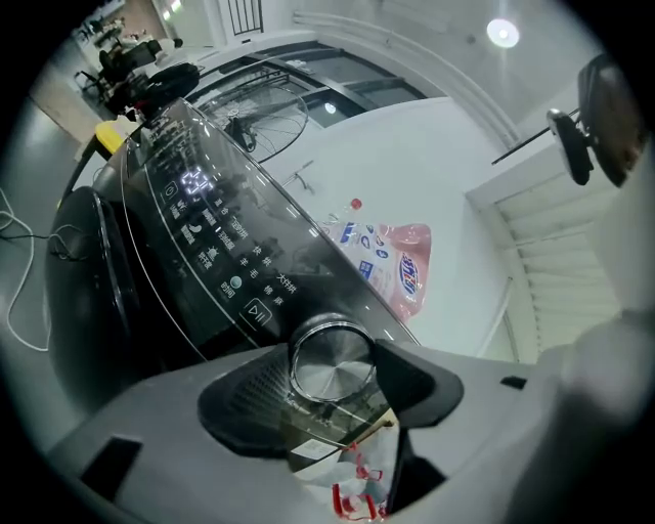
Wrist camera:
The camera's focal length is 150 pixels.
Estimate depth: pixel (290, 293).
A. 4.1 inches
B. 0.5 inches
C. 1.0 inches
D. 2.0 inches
A
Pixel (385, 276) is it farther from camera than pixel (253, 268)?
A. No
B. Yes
B
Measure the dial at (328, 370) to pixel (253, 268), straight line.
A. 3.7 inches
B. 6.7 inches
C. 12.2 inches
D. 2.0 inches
A
